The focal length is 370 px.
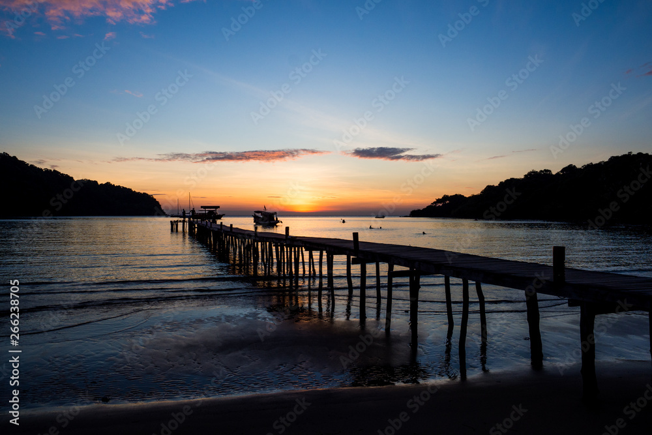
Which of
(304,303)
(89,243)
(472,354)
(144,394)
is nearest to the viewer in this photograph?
(144,394)

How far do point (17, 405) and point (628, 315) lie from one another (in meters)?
15.0

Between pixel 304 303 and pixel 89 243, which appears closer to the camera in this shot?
pixel 304 303

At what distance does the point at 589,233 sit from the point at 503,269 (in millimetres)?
60668

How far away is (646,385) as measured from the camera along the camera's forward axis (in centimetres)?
590

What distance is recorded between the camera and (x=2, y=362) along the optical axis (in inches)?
304

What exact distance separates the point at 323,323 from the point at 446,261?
14.1ft

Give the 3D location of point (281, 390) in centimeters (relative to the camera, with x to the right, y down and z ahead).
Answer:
(-72, 285, 614)

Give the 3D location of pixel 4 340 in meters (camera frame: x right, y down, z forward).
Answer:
(-8.00, 3.06, 9.29)

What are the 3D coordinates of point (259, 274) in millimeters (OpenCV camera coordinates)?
(-3985, 3421, 22281)

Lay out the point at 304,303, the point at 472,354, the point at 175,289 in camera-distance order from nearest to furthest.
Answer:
the point at 472,354, the point at 304,303, the point at 175,289

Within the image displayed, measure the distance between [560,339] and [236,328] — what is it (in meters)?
8.37

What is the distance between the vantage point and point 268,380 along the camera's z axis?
21.8ft

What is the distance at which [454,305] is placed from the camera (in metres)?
13.9

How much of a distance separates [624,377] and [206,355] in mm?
7900

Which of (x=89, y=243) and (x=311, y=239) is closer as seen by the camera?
(x=311, y=239)

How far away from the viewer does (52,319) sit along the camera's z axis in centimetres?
1180

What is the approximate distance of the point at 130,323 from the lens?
1113cm

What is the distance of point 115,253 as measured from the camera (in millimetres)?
32094

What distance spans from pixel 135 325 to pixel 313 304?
6006 mm

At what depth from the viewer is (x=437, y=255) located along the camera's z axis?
9.63m

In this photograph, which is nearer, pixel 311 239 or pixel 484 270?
pixel 484 270

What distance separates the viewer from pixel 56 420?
198 inches
